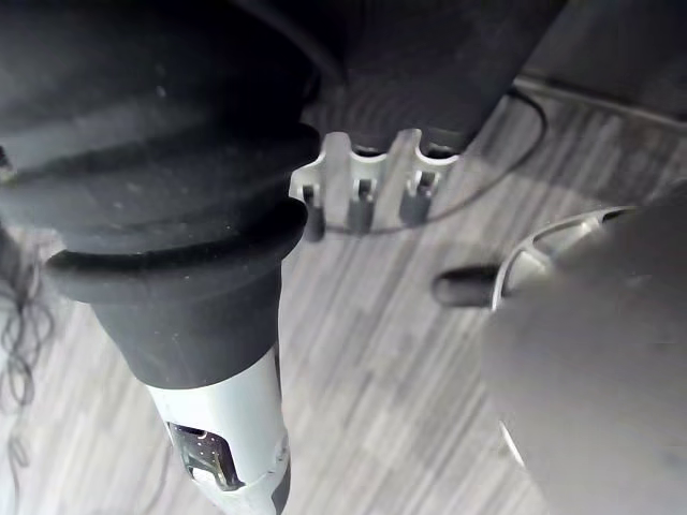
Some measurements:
I'd like the distance from the camera to the spot at pixel (568, 211).
about 499 millimetres
I'd like the distance from the camera to the spot at pixel (19, 392).
about 1043 millimetres
I'd like the distance from the camera to the spot at pixel (268, 185).
about 61 millimetres
I'd like the distance from the camera to the spot at pixel (142, 357).
about 71 millimetres
I'd like the distance from the camera to the spot at pixel (353, 450).
about 626 millimetres
I'd like the distance from the camera to the spot at pixel (75, 427).
about 927 millimetres
The spot at pixel (19, 392) and the spot at pixel (268, 185): distance?
about 1459 millimetres
What's the spatial distance between the spot at pixel (568, 211) and the spot at pixel (142, 357)?
about 595 millimetres
